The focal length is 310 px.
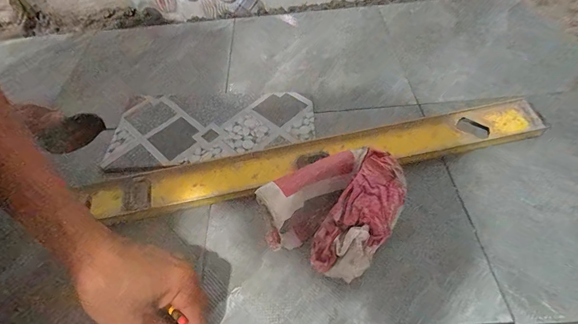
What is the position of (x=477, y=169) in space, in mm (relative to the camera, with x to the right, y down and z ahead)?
(235, 10, 388)

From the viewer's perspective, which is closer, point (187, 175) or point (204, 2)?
point (187, 175)

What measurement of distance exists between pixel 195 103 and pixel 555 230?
496 mm

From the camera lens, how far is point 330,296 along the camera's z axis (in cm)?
30.8

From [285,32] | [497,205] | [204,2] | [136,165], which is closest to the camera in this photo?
[497,205]

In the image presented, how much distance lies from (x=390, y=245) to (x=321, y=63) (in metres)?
0.34

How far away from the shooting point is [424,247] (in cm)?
33.3

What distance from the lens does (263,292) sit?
0.32 meters

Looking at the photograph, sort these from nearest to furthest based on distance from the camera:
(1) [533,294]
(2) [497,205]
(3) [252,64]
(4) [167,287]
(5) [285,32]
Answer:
1. (4) [167,287]
2. (1) [533,294]
3. (2) [497,205]
4. (3) [252,64]
5. (5) [285,32]

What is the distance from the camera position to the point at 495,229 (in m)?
0.34

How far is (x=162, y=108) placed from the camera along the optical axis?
49.0cm

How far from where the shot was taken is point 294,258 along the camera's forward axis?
332 millimetres

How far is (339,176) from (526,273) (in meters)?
0.21

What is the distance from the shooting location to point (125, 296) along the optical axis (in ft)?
0.77

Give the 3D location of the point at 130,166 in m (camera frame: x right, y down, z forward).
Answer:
(-0.217, 0.006, 0.425)

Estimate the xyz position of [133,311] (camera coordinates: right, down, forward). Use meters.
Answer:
(-0.117, 0.113, 0.234)

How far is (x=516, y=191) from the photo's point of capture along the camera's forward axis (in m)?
0.37

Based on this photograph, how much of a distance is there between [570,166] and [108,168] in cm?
59.2

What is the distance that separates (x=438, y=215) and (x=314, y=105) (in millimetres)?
230

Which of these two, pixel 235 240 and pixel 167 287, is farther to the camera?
pixel 235 240

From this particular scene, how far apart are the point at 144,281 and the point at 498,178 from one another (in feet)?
1.31

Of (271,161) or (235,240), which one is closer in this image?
(235,240)

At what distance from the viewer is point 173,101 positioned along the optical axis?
501 millimetres
